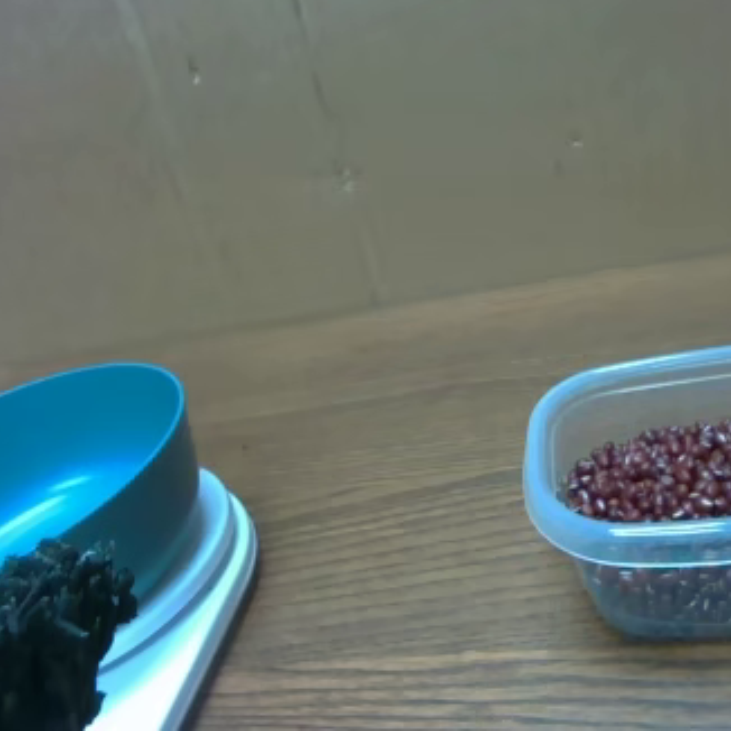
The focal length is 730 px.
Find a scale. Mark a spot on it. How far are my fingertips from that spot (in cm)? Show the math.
Where the fingertips would meet: pixel (467, 590), depth ~ 9.5 cm
Scale: pixel (158, 660), depth ~ 30.6 cm
Ahead = object depth - fingertip depth = 30.6 - 9.5 = 21.1 cm
Right of the fingertips ~ -13.1 cm
Down from the fingertips ~ 10.8 cm
Distance = sqrt(ahead**2 + right**2 + down**2) = sqrt(21.1**2 + (-13.1)**2 + 10.8**2) = 27.1 cm
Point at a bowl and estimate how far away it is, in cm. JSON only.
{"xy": [716, 577], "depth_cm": 25.1}
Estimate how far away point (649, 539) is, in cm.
24.2
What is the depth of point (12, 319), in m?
0.690
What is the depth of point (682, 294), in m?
0.547
